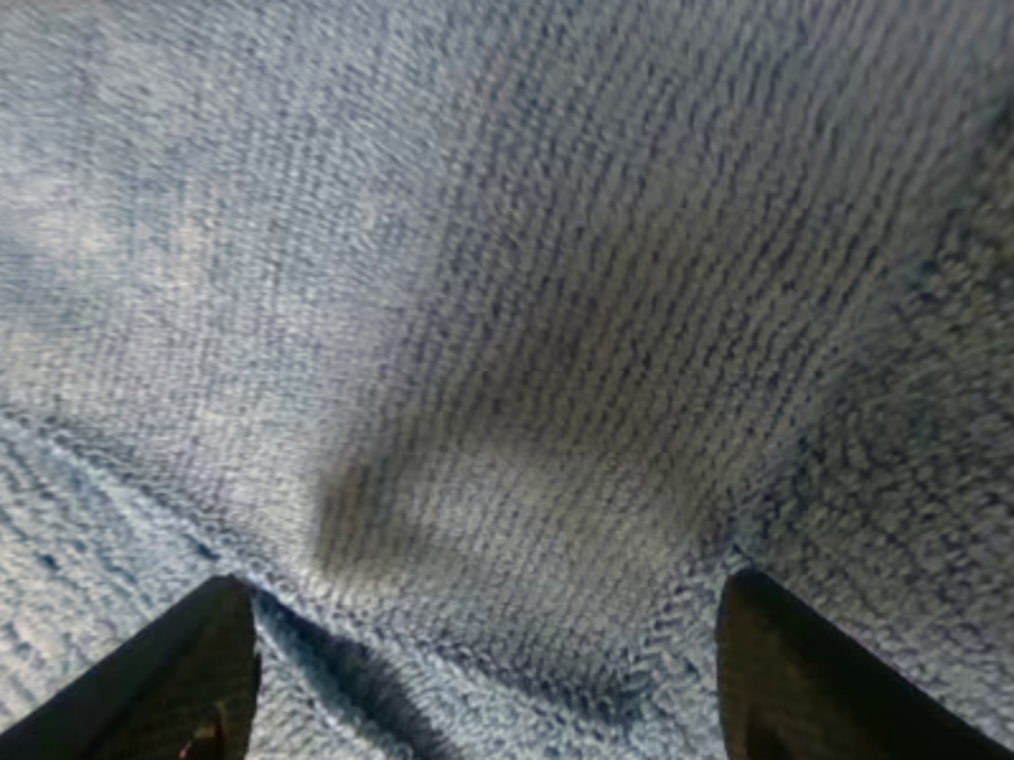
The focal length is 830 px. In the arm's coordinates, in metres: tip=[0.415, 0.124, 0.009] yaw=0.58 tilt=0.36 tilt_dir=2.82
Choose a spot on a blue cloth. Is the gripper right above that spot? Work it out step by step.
Blue cloth: pixel (468, 255)
Going straight down, the gripper lands at: (500, 584)
Error right in the picture ≈ -0.004 m
Error up in the picture ≈ 0.043 m
Picture right, in the arm's axes = (cos(yaw), sin(yaw)) = (cos(0.58), sin(0.58)) = (0.836, 0.548)
Picture up, in the arm's axes = (-sin(yaw), cos(yaw)) = (-0.548, 0.836)
Move = error right × picture right + error up × picture up = -0.004 × (0.836, 0.548) + 0.043 × (-0.548, 0.836) = (-0.027, 0.034) m
New position = tip + move = (0.415, 0.124) + (-0.027, 0.034) = (0.388, 0.158) m
Length of the move = √((-0.027)² + 0.034²) = 0.043 m
Lined up (within 0.02 m)? 0.043 ≥ 0.02, so no
